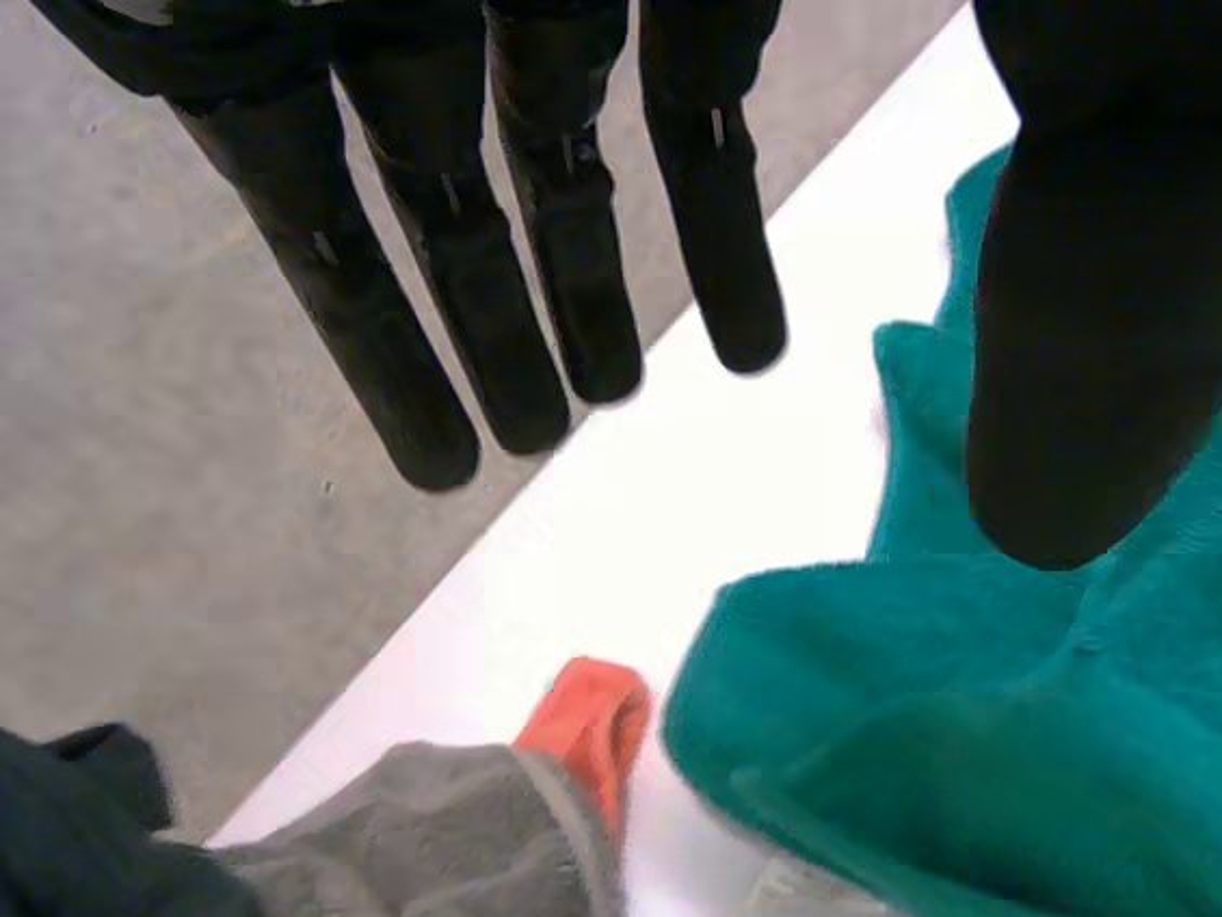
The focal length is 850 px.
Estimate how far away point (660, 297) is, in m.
0.710
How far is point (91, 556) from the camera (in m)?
0.540
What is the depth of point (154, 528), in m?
0.555
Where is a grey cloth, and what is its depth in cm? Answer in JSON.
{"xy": [459, 874], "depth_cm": 28.4}
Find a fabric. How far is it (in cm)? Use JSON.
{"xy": [589, 723], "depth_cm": 34.8}
